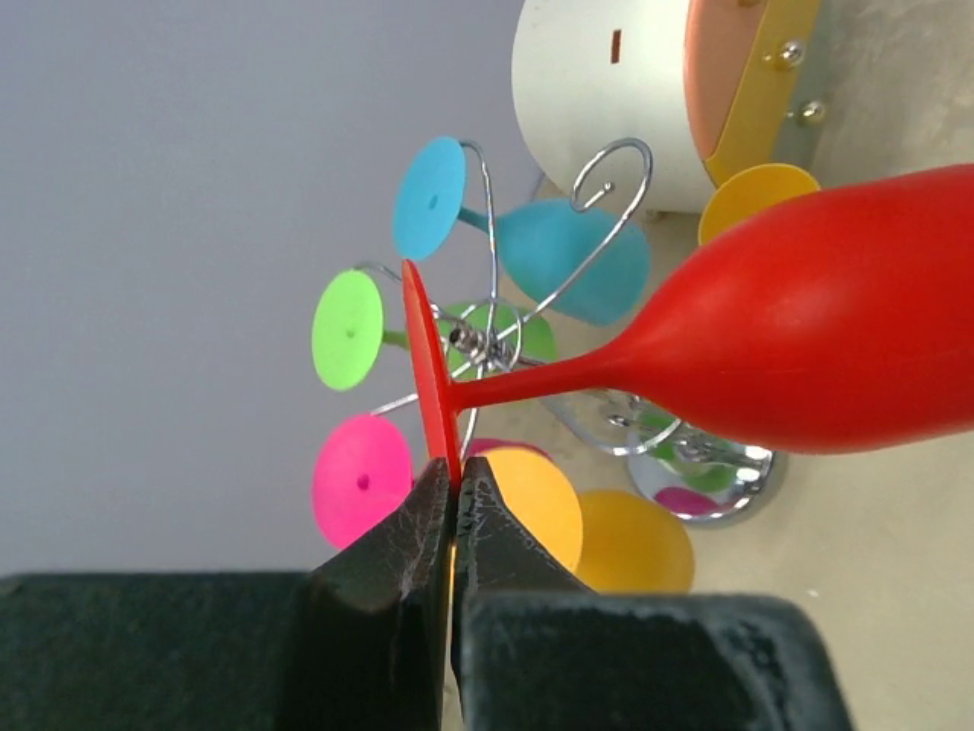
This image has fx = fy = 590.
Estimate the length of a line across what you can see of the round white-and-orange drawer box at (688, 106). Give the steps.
True size ≈ 26.7 cm
Edges: (515, 106), (825, 106)
Size in the image = 825 − 515 = 310 px
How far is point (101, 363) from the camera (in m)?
0.523
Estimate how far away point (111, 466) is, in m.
0.553
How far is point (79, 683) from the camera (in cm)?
3.0
